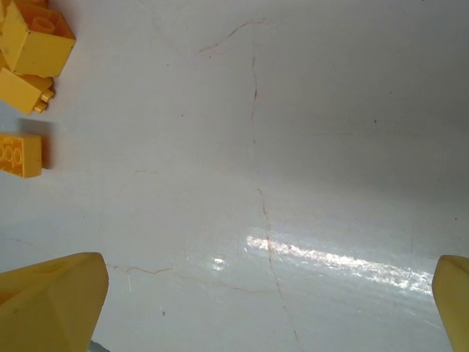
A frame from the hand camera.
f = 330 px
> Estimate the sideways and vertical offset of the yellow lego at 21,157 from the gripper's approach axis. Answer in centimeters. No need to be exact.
19 cm left, then 5 cm down
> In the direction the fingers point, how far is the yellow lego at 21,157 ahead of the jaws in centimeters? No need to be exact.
15 cm
